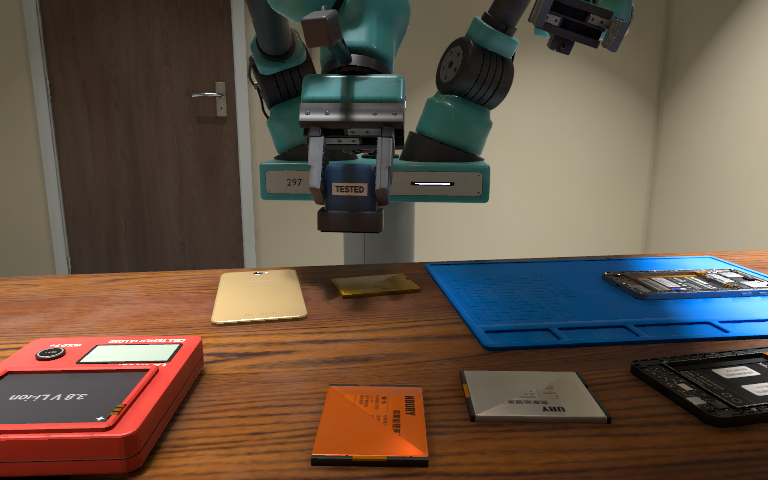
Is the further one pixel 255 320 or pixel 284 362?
pixel 255 320

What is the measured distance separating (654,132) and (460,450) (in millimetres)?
3008

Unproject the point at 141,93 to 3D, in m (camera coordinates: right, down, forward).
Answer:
(-1.076, -0.650, 2.474)

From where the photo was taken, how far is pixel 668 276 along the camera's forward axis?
571mm

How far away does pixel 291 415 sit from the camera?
0.310m

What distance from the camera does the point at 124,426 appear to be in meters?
0.257

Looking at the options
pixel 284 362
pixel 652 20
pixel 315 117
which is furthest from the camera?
pixel 652 20

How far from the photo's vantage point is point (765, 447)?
28.1cm

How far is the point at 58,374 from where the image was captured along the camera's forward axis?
1.016 ft

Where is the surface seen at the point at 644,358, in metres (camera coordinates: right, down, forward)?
(0.180, 0.082, 0.386)

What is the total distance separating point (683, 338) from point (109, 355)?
394mm

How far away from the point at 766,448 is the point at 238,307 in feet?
1.230

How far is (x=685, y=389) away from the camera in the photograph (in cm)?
32.9

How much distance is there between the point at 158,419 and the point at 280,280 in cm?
28.0

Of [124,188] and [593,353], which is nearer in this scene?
[593,353]

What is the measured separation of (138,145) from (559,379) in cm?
254.2

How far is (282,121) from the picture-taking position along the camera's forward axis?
3.939 ft

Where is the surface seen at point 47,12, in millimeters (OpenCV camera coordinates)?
(-1420, -960, 2354)

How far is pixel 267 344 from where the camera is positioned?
1.340 ft

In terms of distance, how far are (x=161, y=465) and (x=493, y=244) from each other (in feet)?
8.837

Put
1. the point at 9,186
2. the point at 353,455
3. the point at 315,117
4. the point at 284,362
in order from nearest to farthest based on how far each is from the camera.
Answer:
the point at 353,455, the point at 284,362, the point at 315,117, the point at 9,186

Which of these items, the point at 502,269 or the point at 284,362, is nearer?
the point at 284,362

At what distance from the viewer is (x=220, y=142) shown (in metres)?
2.567
